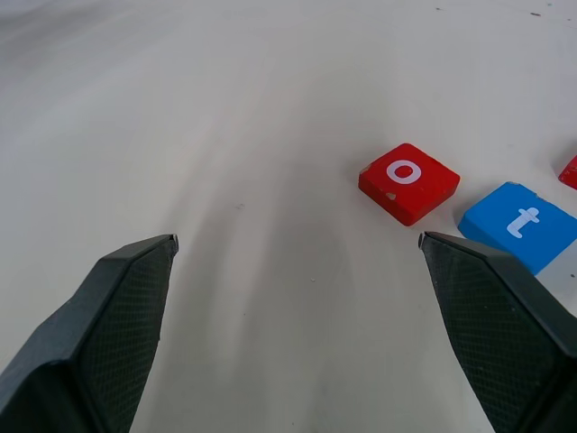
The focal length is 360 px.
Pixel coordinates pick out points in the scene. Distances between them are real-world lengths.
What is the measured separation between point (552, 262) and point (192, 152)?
17.0 centimetres

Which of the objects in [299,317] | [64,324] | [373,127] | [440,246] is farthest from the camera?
[373,127]

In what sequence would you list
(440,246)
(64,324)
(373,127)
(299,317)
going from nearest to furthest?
(64,324) < (440,246) < (299,317) < (373,127)

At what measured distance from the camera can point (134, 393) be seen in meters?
0.073

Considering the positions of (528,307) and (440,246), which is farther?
(440,246)

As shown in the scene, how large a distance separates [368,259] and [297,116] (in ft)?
0.313

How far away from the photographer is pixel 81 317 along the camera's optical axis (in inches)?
2.39

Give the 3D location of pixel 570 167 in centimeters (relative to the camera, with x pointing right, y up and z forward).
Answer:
(12.3, 2.1, 15.1)

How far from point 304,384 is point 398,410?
2.9 cm

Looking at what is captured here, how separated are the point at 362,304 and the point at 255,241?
0.052 metres

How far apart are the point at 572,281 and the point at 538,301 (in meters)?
0.091

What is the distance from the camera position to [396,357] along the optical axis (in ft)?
0.383

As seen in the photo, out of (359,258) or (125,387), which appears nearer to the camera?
(125,387)

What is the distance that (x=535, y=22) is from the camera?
0.765 ft

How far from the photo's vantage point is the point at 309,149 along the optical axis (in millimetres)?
184

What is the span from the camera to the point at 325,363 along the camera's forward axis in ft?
0.390

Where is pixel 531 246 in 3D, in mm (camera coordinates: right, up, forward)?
(90, -11, 127)

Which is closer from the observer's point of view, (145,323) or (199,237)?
(145,323)

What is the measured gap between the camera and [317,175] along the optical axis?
0.173 metres

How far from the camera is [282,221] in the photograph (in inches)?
6.26

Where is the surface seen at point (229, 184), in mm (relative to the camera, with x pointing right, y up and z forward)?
(-27, 16, 175)

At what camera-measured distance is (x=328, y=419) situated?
0.357 feet

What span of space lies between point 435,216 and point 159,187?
13.1 centimetres
